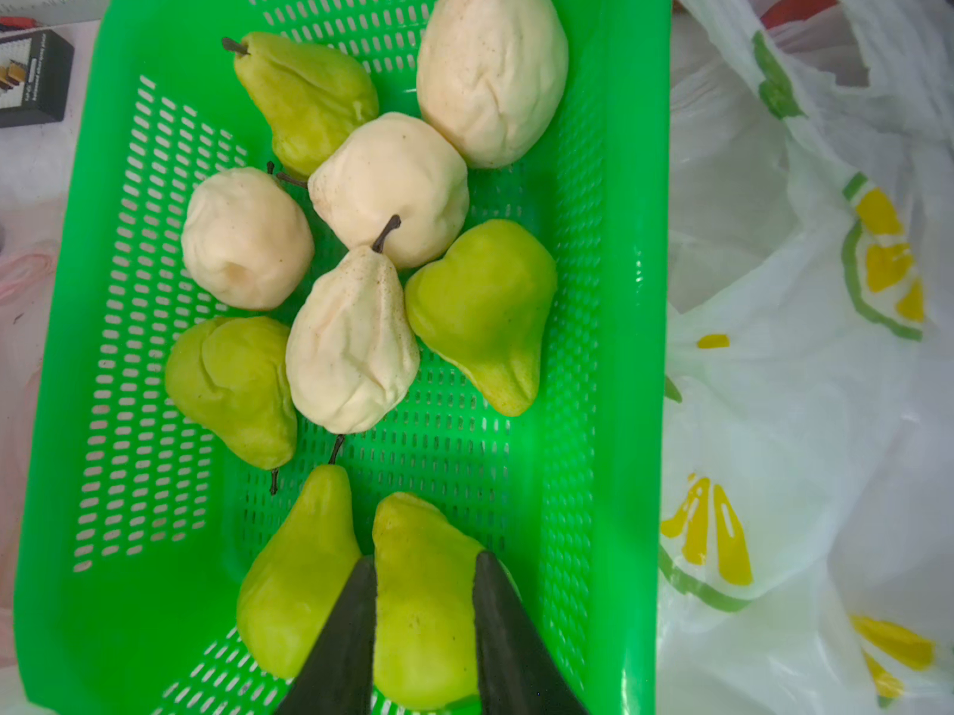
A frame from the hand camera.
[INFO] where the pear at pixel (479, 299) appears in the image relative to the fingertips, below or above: above
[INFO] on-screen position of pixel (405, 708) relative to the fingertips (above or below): below
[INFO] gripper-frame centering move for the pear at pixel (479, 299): 2.5 cm to the right; 2.8 cm up
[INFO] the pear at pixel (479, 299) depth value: 17.6 cm
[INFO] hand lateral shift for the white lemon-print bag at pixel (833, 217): 15.8 cm to the right
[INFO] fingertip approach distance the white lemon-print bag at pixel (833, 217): 9.8 cm
